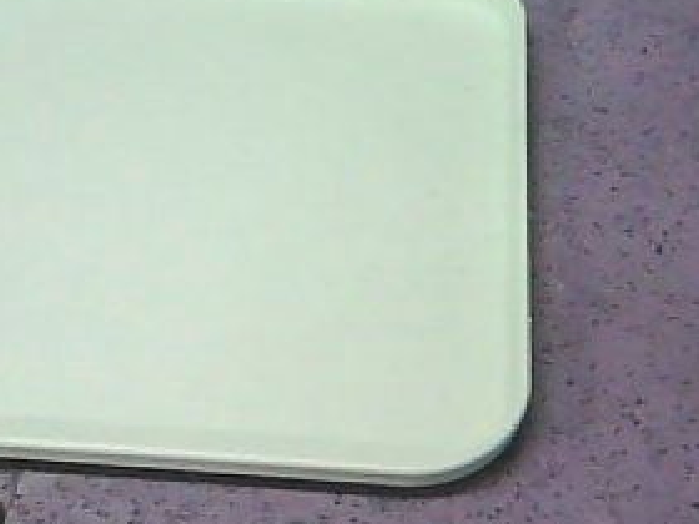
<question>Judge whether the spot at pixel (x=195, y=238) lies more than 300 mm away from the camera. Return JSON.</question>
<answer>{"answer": true}</answer>
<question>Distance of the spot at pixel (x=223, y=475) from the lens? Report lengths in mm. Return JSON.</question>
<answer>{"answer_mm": 341}</answer>
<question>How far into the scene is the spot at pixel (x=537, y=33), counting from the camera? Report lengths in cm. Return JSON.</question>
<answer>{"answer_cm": 50.2}</answer>
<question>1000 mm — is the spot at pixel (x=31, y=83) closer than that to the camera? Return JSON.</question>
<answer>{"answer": true}</answer>
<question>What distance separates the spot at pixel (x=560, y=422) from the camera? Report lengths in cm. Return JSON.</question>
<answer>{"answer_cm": 35.2}</answer>
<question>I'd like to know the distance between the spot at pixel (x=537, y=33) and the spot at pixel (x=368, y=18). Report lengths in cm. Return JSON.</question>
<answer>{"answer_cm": 7.0}</answer>
